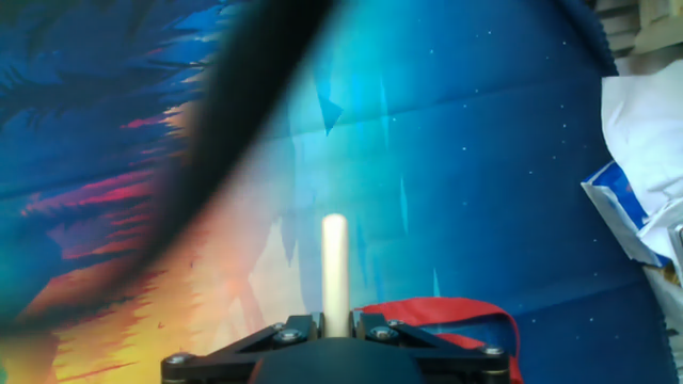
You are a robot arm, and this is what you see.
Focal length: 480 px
Guess how far the ribbon at pixel (459,315) is from the lens. Use meters.
Close to 0.457 m.
How far away from the viewer does the spot at (274,43) sit? Use meters.
Its depth is about 0.443 m.
What's the as-the-crow-flies distance from the ribbon at pixel (459,315) to the spot at (409,138)? Use meters.
0.174 m or so.
What's the distance from my viewpoint to the spot at (307,73)? Use meters.
Depth: 0.446 m.
Looking at this photo, what's the depth of the spot at (599,227)? Use meters.
Estimated at 0.472 m.
From where this photo was taken, how far away is the spot at (409,138)? Use meters.
It's about 0.455 m away.
